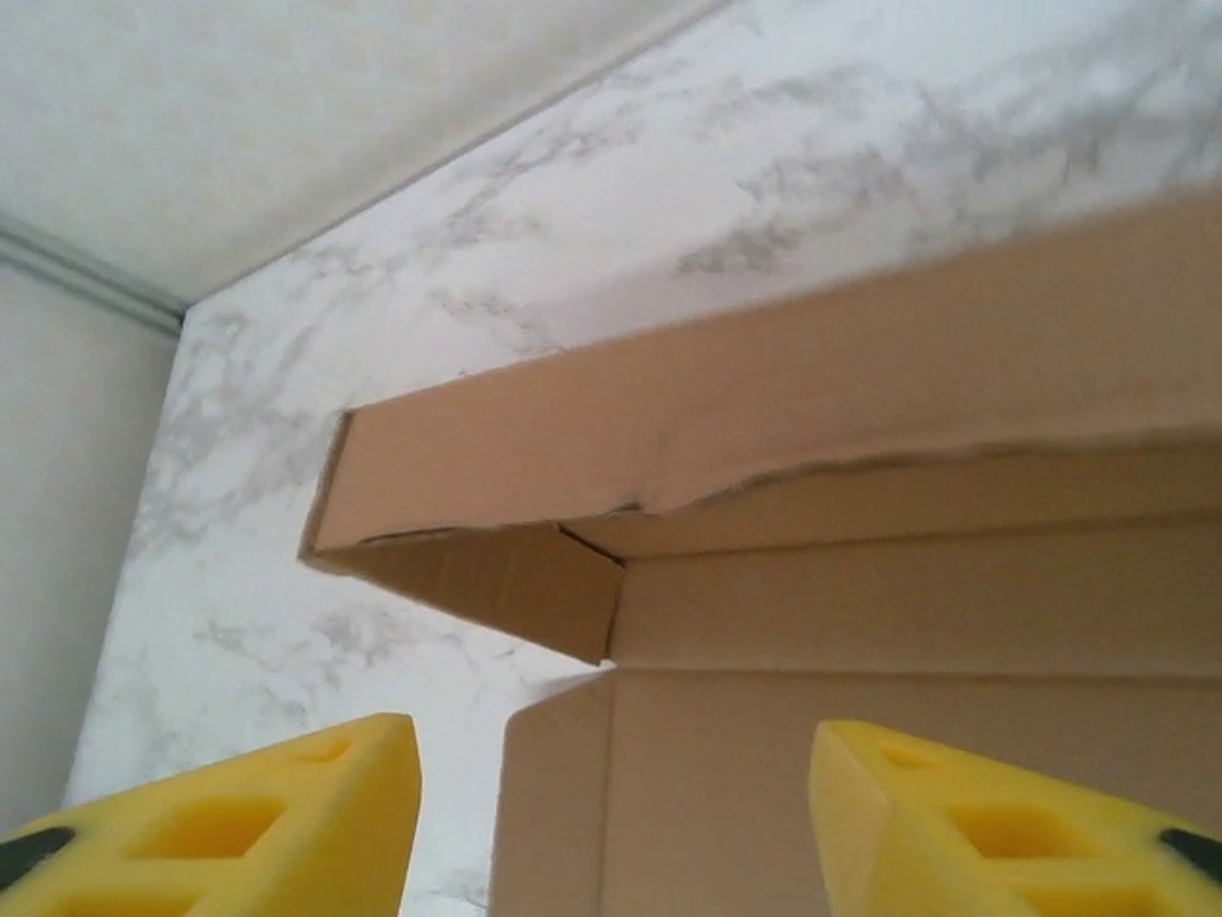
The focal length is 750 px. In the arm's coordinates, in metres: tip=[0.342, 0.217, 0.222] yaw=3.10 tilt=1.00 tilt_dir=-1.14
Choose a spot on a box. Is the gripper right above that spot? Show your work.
Box: at (913, 501)
Going straight down, the gripper lands at: (978, 781)
Gap right in the image ≈ 0.001 m
Gap up in the image ≈ 0.089 m
Image right, in the arm's axes = (cos(yaw), sin(yaw)) = (cos(3.10), sin(3.10)) = (-0.999, 0.042)
Image up, in the arm's axes = (-sin(yaw), cos(yaw)) = (-0.042, -0.999)
Move = gap right * image right + gap up * image up = 0.001 * (-0.999, 0.042) + 0.089 * (-0.042, -0.999) = (-0.005, -0.089) m
Goal = tip + move = (0.342, 0.217) + (-0.005, -0.089) = (0.337, 0.128) m
Distance to move = sqrt((-0.005)^2 + (-0.089)^2) = 0.089 m
Lined up (within 0.02 m)? 0.089 >= 0.02, so no
